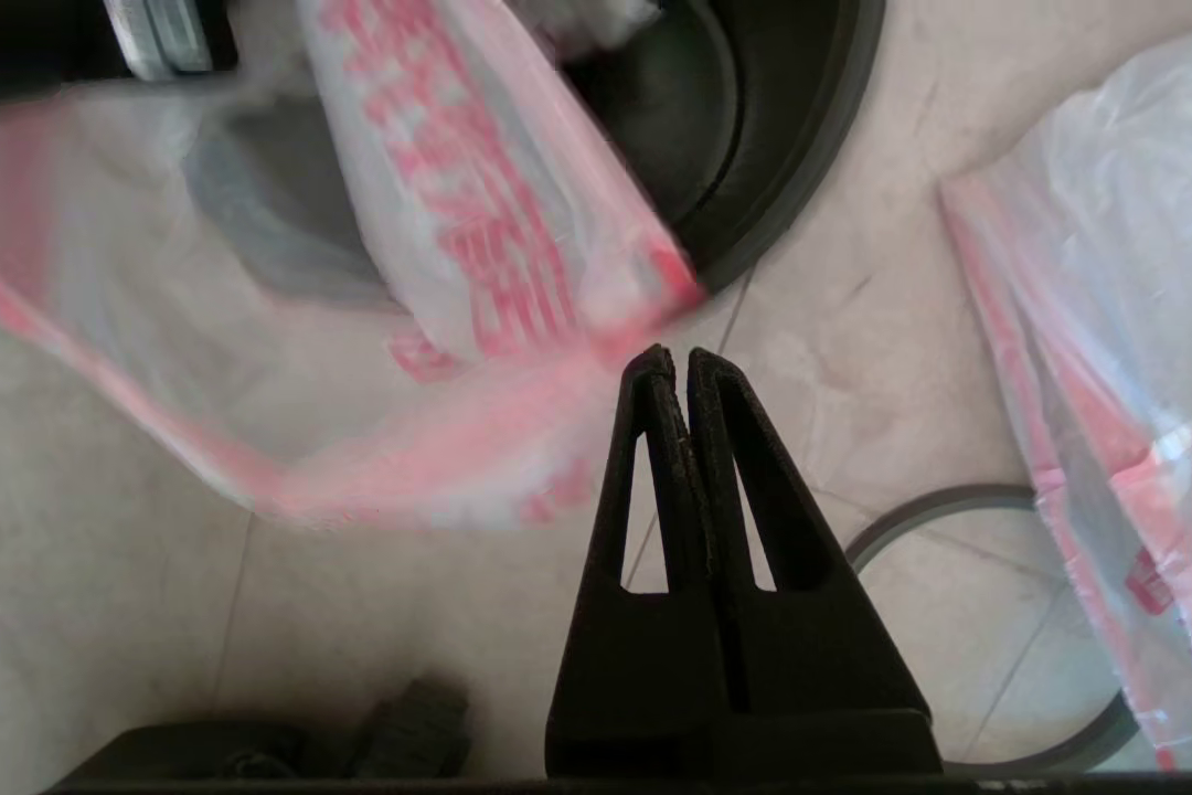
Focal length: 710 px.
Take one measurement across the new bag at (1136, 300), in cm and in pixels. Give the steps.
True span ≈ 38.6 cm
Endpoints: (1136, 55), (1136, 719)
Span in pixels = 719 - 55 = 664 px
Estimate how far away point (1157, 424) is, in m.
0.359
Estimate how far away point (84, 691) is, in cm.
61.4
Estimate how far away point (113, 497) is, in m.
0.569
